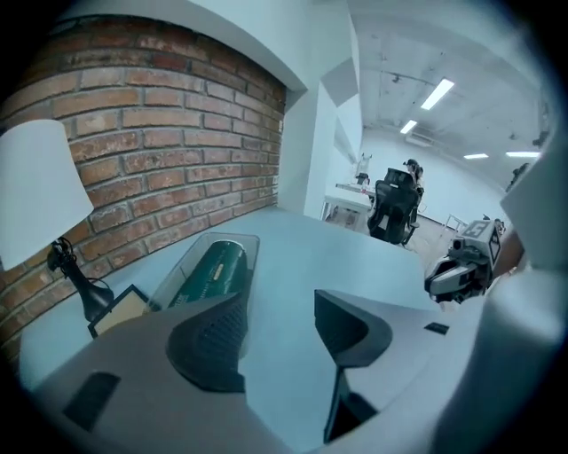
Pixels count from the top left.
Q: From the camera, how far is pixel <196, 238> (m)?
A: 0.419 m
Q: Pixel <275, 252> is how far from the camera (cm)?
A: 40.0 cm
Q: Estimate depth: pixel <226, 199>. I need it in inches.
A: 20.5 in
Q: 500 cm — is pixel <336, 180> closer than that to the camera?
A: yes
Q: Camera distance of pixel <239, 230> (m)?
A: 0.491 m
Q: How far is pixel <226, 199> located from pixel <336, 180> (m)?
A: 2.486 m
